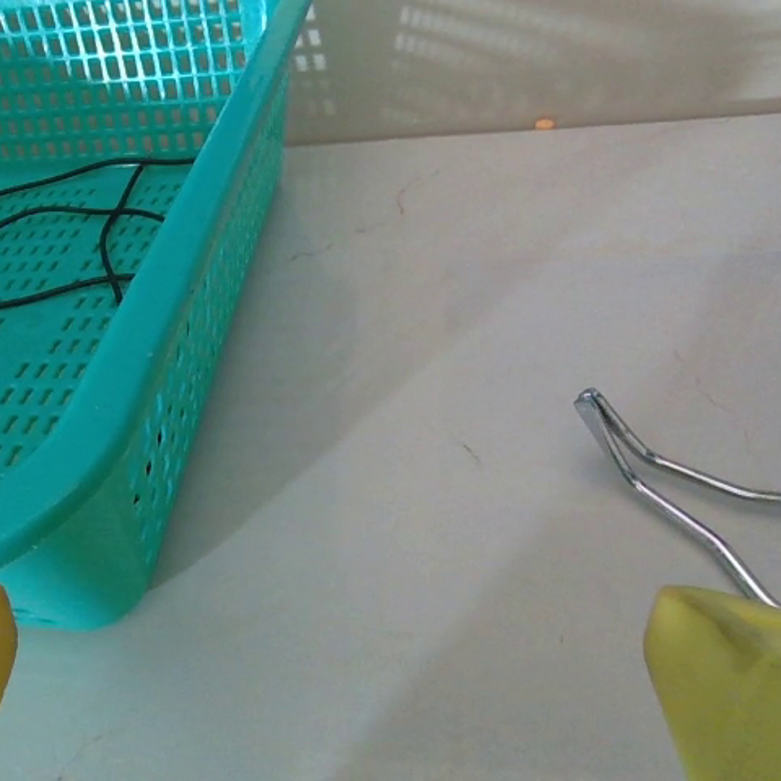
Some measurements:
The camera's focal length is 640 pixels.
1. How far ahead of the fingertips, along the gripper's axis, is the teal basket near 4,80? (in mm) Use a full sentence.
The axial distance from the jaws to the teal basket near 4,80 is 343 mm.
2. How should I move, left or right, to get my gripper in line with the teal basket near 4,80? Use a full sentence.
The lateral correction needed for the teal basket near 4,80 is to the left.
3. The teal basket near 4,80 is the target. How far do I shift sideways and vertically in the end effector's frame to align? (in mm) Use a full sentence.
To line the gripper up with the teal basket near 4,80 in its own frame, it should move 190 mm left and 68 mm up.
